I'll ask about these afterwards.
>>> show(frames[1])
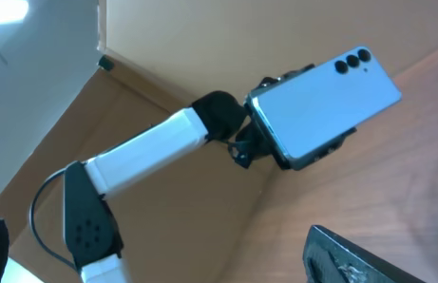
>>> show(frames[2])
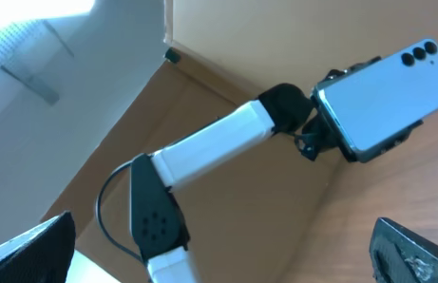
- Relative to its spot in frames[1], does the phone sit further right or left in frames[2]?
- right
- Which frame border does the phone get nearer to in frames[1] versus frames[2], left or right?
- left
